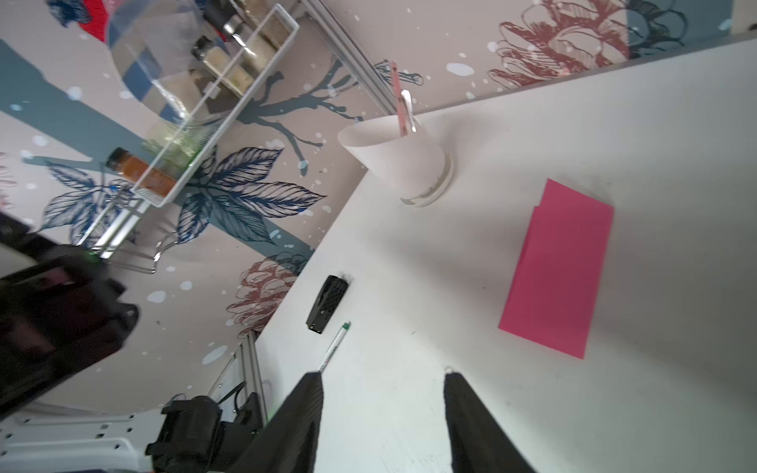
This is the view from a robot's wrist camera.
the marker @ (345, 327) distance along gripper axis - 0.28 m
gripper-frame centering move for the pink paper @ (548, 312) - Right: 0.16 m / down: 0.08 m
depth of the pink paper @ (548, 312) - 0.25 m
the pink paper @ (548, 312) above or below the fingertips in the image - Above
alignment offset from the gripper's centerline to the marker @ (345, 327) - Left: 0.06 m / down: 0.25 m
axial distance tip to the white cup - 0.36 m
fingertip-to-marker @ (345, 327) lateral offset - Left: 0.06 m
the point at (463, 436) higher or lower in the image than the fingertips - Lower
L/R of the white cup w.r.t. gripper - Right
